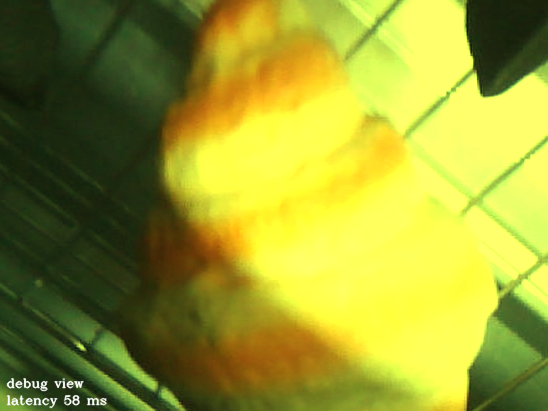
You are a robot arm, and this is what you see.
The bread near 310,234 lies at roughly 13 cm from the camera.
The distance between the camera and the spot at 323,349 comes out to 13 cm.
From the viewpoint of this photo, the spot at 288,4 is 13 cm away.
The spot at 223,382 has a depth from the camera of 14 cm.
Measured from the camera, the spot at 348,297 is 13 cm away.
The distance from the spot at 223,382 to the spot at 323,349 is 3 cm.
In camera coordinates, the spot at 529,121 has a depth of 18 cm.
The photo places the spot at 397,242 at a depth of 13 cm.
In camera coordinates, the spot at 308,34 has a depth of 13 cm.
